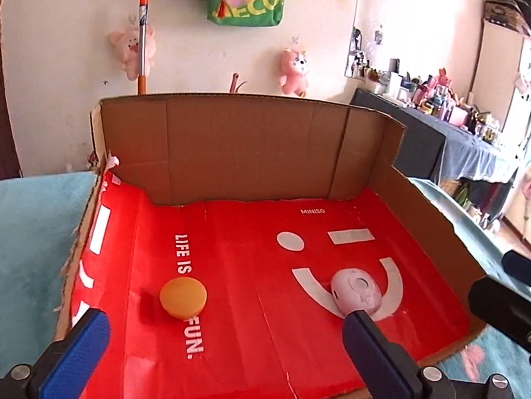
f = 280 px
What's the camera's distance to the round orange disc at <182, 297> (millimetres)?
221mm
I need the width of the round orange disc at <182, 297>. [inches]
1.5in
